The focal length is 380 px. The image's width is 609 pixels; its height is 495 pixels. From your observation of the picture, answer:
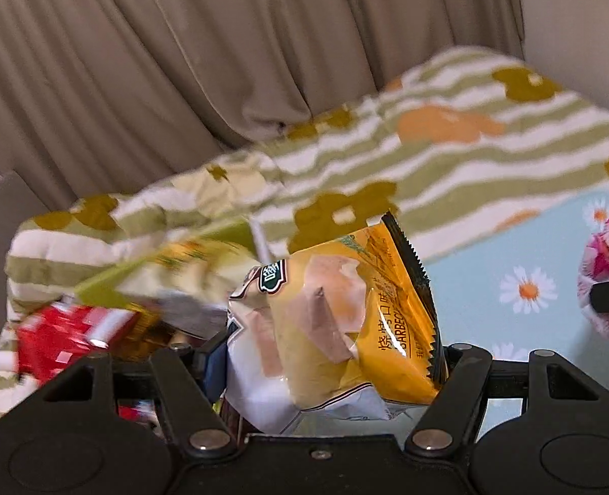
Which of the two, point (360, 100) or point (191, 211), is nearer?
point (191, 211)

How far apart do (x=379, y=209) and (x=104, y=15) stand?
1147mm

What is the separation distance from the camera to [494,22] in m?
1.175

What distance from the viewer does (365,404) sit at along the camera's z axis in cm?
11.0

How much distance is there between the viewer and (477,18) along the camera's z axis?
3.895ft

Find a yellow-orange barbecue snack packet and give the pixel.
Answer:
(376, 300)

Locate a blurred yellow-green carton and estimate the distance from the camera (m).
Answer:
[163, 270], 0.255 m

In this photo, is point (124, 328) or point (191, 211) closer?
point (124, 328)

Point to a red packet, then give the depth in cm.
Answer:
[67,340], 25.7 cm

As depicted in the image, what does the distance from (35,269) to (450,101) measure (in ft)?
4.007

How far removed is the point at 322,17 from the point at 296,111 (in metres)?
0.359

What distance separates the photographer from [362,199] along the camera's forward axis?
0.842 m

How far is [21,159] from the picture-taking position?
1208 millimetres

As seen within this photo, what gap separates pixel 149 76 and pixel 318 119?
638mm

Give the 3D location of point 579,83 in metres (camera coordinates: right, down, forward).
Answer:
(0.945, -0.572, 0.958)

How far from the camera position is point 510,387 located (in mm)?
88

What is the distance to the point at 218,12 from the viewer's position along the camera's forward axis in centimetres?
103.9

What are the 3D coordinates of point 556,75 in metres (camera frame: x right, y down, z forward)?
(0.931, -0.644, 1.069)

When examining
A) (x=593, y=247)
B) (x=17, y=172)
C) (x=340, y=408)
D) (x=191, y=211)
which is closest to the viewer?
(x=340, y=408)

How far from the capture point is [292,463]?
2.24 inches

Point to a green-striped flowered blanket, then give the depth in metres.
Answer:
(477, 148), 0.761 metres

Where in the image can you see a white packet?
[254, 381]
